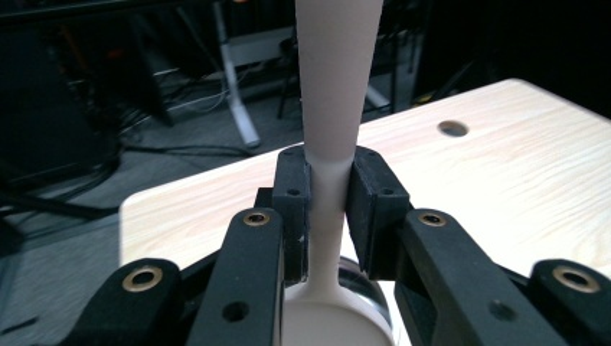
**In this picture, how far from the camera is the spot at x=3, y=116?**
About 113 centimeters

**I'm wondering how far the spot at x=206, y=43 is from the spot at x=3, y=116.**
About 102 centimeters

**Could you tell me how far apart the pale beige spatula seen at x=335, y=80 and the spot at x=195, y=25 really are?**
About 195 centimeters

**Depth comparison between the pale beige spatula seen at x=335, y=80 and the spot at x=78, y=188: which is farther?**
The spot at x=78, y=188

